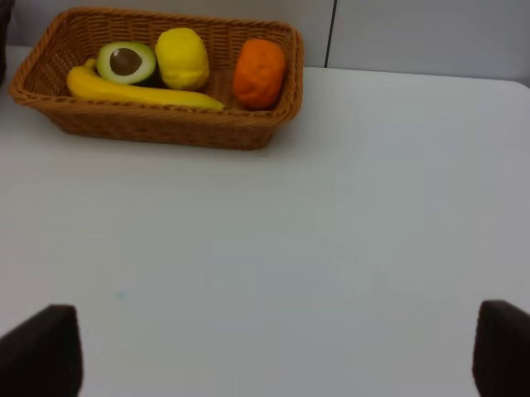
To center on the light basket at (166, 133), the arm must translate left.
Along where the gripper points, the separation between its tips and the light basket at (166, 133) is 16.6 inches.
